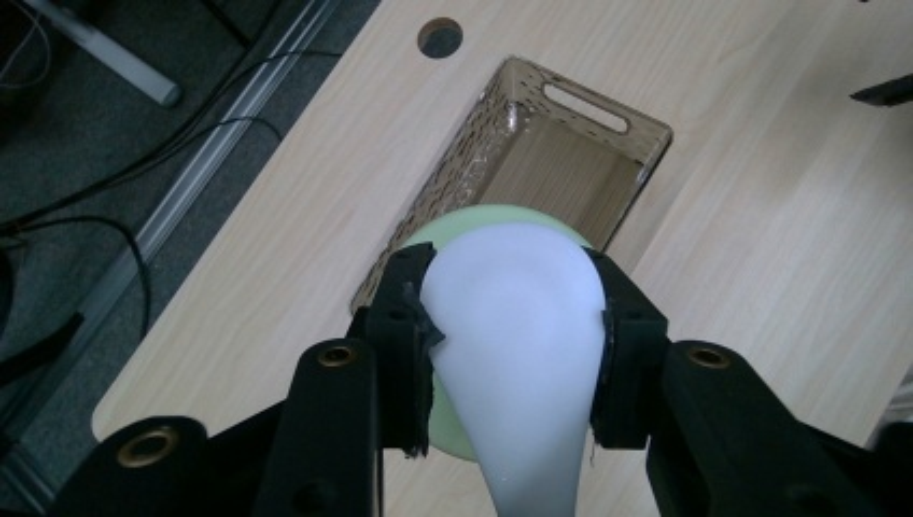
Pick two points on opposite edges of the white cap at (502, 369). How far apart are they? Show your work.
Real size ≈ 2.9 cm
Edges: (436, 369), (599, 369)
Size in pixels = 599 − 436 = 163 px
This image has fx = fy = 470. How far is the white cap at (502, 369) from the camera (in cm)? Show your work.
Depth = focal length × real size / size in pixels = 470 × 2.9 / 163 = 8.4 cm
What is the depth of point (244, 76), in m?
1.292
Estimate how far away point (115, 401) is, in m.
0.489
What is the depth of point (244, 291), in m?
0.487
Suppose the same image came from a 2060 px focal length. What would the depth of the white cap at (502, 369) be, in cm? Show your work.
Depth = focal length × real size / size in pixels = 2060 × 2.9 / 163 = 36.7 cm
